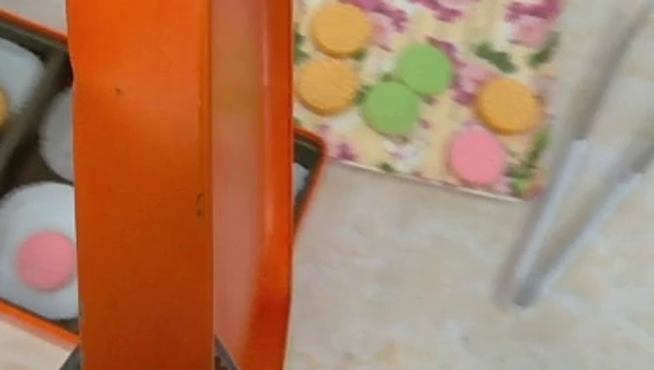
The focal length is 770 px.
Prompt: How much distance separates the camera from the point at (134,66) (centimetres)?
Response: 7.6 cm

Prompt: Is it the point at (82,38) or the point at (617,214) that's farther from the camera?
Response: the point at (617,214)

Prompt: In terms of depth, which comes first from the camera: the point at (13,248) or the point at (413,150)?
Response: the point at (13,248)

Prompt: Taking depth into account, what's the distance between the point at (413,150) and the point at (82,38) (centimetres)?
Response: 55.5 cm

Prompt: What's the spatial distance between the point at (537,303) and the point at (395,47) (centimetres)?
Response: 22.8 cm

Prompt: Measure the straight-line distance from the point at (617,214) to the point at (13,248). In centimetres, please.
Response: 45.7 cm

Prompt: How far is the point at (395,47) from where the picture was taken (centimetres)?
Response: 65.3 cm

